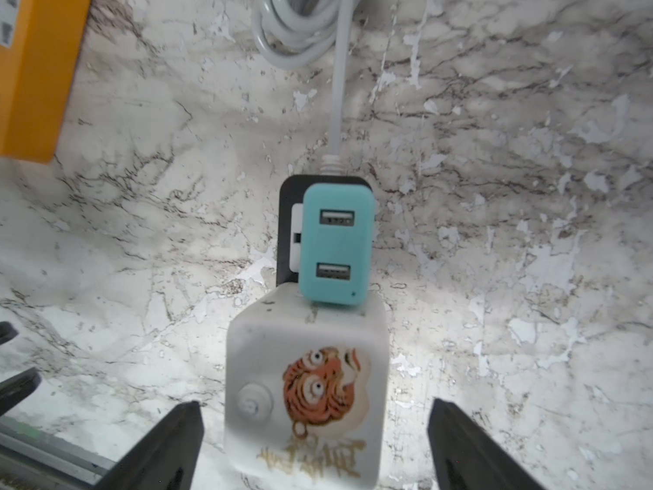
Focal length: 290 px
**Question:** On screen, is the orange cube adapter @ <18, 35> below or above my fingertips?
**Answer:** above

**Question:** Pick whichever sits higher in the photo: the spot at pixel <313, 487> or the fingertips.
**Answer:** the fingertips

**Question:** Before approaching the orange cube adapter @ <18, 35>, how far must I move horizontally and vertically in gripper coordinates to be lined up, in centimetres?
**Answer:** 17.0 centimetres left, 11.9 centimetres up

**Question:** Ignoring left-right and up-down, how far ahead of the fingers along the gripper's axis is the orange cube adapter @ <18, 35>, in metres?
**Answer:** approximately 0.142 metres

